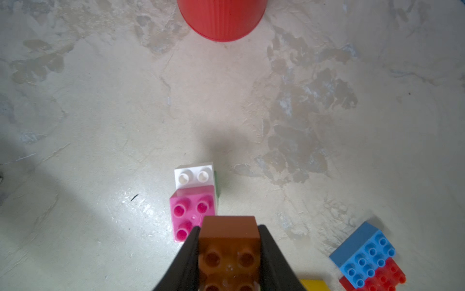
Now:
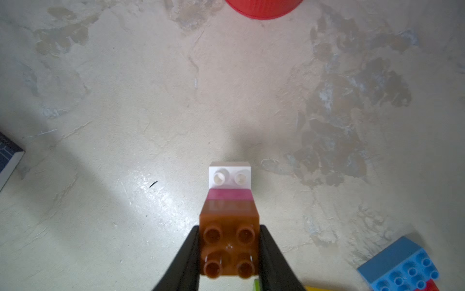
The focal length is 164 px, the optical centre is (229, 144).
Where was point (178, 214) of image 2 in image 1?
[160, 223]
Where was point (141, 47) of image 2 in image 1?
[115, 71]
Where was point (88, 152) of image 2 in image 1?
[68, 173]
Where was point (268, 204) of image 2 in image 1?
[244, 205]
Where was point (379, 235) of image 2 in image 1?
[345, 223]
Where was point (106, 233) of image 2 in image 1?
[89, 250]
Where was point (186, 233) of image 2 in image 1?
[169, 242]
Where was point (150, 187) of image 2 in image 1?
[131, 200]
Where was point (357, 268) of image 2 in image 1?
[329, 256]
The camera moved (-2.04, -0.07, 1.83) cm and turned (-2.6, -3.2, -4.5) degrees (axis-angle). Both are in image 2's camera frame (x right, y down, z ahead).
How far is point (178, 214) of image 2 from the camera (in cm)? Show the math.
In image 1: (160, 223)
Lens distortion: small, but non-square pixels can throw off triangulation
Estimated depth ~ 18.8 cm
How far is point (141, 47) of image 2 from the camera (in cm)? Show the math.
In image 1: (115, 71)
Lens distortion: small, but non-square pixels can throw off triangulation
Estimated depth ~ 17.4 cm
